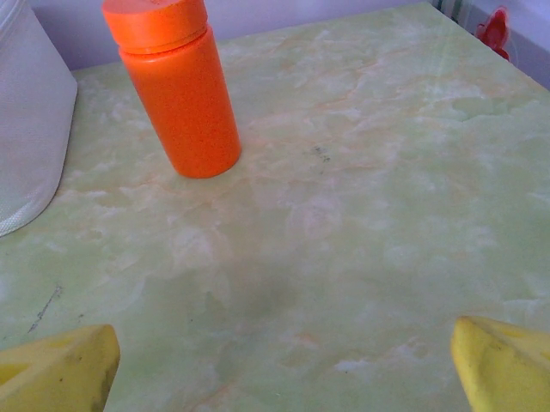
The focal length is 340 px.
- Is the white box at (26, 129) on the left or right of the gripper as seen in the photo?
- left
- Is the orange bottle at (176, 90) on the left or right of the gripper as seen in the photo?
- left
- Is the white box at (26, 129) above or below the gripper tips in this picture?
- above
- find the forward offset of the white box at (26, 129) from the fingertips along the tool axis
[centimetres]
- 15.5 centimetres
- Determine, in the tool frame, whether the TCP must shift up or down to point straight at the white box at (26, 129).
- up
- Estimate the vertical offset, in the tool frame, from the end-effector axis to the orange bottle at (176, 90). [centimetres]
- up: 5.3 centimetres
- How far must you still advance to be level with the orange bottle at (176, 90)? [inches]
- 4.8 inches
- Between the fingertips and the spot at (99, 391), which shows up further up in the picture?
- the fingertips
